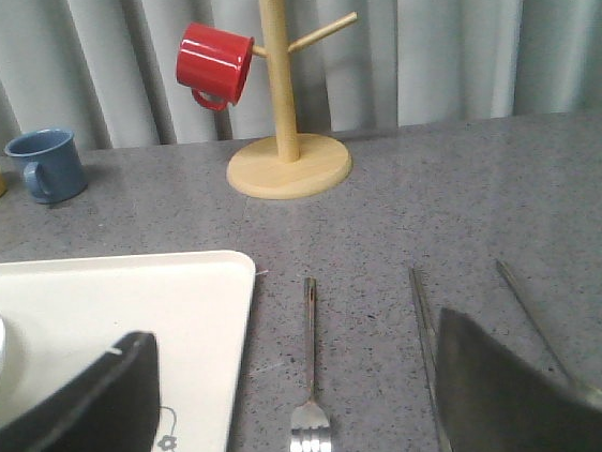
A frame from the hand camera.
Is the tray at [63, 309] located on the left relative to the gripper in this image? Yes
How much more must the gripper move forward for its fingers to be level with the fork at [311, 434]? [centimeters] Tell me briefly. 16.4 cm or so.
Distance the end effector must still advance to come level with the tray at [63, 309]? [centimeters] Answer in a sentence. I'd say 29.6 cm.
In the gripper frame, how far must I translate up or down so I'm aligned with the fork at [311, 434]? [centimeters] Tell me briefly. Approximately 16.8 cm down.
how far is the fork at [311, 434] off the gripper centerline, left or right? [centimeters] Answer in a sentence. It's 0.9 cm to the right.
